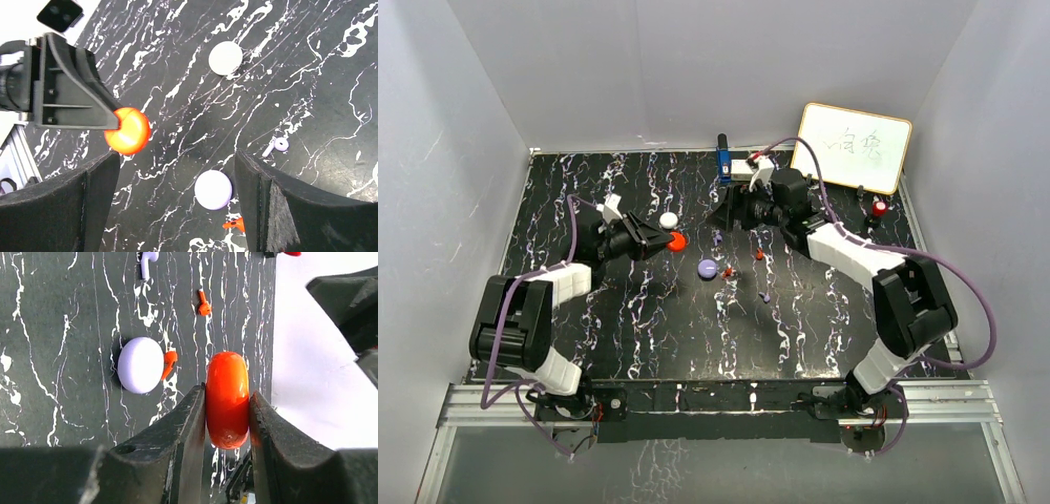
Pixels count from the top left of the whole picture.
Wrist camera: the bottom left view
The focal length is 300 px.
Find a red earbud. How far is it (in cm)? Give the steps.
Position in the image: (169, 361)
Endpoints: (168, 375), (172, 350)
Span in pixels = sqrt((172 - 168)^2 + (375 - 350)^2) = 25 px
Real span: about 2.6 cm
Distance = focal length * real span / span in pixels = 300 * 2.6 / 25 = 31.2 cm
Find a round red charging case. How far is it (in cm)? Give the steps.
Position in the image: (227, 398)
Endpoints: (227, 352), (227, 449)
Span in pixels = 449 - 352 = 97 px
Real span: about 4.6 cm
Distance = focal length * real span / span in pixels = 300 * 4.6 / 97 = 14.2 cm
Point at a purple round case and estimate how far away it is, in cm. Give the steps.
Position in the image: (141, 365)
Endpoints: (140, 336), (140, 393)
Span in pixels = 393 - 336 = 57 px
Real span: about 4.8 cm
Distance = focal length * real span / span in pixels = 300 * 4.8 / 57 = 25.3 cm
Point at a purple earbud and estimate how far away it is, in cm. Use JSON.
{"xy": [148, 257], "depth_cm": 26.4}
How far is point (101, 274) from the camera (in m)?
0.224
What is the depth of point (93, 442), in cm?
23.1
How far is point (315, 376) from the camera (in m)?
0.813
